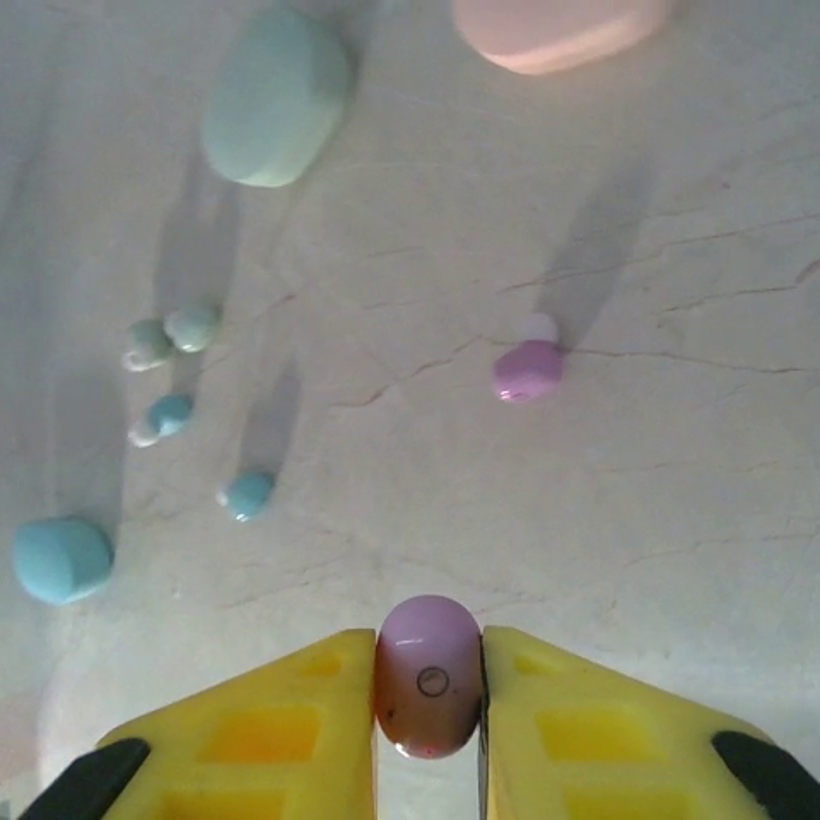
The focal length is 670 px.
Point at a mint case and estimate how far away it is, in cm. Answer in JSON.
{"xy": [277, 118], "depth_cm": 21.8}
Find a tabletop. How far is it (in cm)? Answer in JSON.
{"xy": [733, 479], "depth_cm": 17.9}
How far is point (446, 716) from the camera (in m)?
0.082
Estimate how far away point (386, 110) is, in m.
0.223
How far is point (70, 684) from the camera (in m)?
0.391
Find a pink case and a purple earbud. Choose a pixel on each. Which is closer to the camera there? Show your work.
Pink case: pixel (562, 26), depth ≈ 16.4 cm
Purple earbud: pixel (429, 660), depth ≈ 8.2 cm
Comparison: 8.2 < 16.4
Closer: purple earbud
